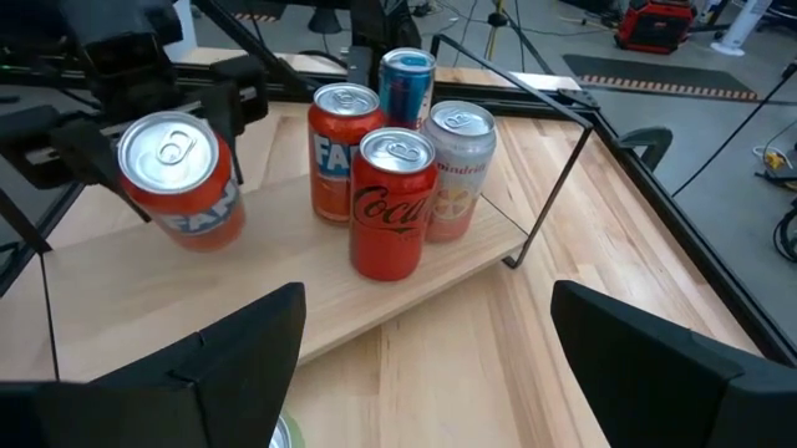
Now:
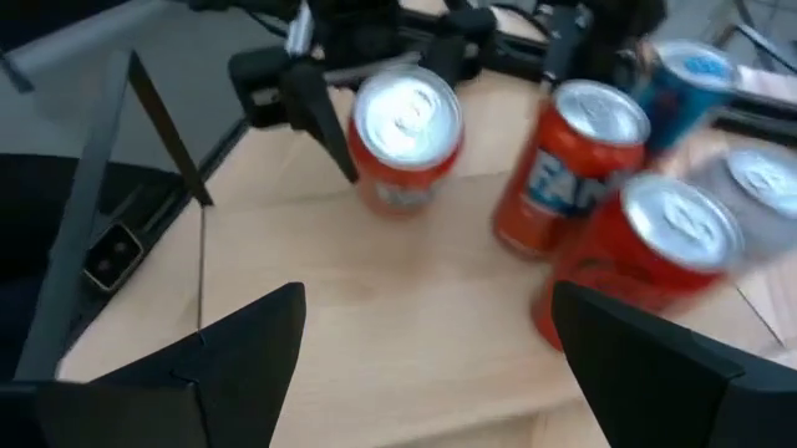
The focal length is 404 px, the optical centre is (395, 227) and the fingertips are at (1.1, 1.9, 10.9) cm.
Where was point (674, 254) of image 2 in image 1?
[397, 171]
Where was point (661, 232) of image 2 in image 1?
[386, 159]
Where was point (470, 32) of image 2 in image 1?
[241, 78]
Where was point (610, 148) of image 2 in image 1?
[357, 119]
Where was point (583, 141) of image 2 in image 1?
[338, 119]
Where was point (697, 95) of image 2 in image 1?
[414, 78]
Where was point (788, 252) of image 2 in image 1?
[487, 161]
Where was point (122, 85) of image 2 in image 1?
out of view
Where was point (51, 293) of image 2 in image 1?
out of view
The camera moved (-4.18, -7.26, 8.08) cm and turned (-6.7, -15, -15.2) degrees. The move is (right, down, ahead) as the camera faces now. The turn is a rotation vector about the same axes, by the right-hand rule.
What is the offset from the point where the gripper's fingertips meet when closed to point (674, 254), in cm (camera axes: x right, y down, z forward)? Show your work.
Match in image 1: (397, 171)
Lens distortion: small
With the camera's turn undone = (397, 171) rotated by (6.7, 15, 15.2) degrees = (528, 136)
Shift in x = 528 - 674 = -146 px
Pixels from centre = 528 - 395 = 133 px
Depth = (focal length * move right - pixels from centre * move ahead) / shift = (404 * (-4.18) - 133 * 8.08) / (-146) = (-1688.72 - 1074.64) / (-146) = -2763.36 / (-146) = 18.9 cm
Right of the camera ~ 13.2 cm
Down from the camera ~ 1.3 cm
From the fingertips = (right, down, depth) - fingertips = (13.2, 1.3, 18.9) - (1.1, 1.9, 10.9) = (12.1, -0.6, 8.0) cm
Between the fingers? no
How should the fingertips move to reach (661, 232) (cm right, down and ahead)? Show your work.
Match in image 1: (386, 159)
Lens distortion: small
With the camera's turn undone = (386, 159) rotated by (6.7, 15, 15.2) degrees = (520, 121)
Shift in x = 520 - 661 = -141 px
Pixels from centre = 520 - 395 = 125 px
Depth = (focal length * move right - pixels from centre * move ahead) / shift = (404 * (-4.18) - 125 * 8.08) / (-141) = (-1688.72 - 1010) / (-141) = -2698.72 / (-141) = 19.1 cm
Right of the camera = (x - centre x) * depth / focal length = (661 - 395) * 19.1 / 404 = 12.6 cm
Down from the camera = (y - centre y) * depth / focal length = (232 - 227) * 19.1 / 404 = 0.2 cm
From the fingertips = (right, down, depth) - fingertips = (12.6, 0.2, 19.1) - (1.1, 1.9, 10.9) = (11.5, -1.7, 8.2) cm
Between the fingers? no
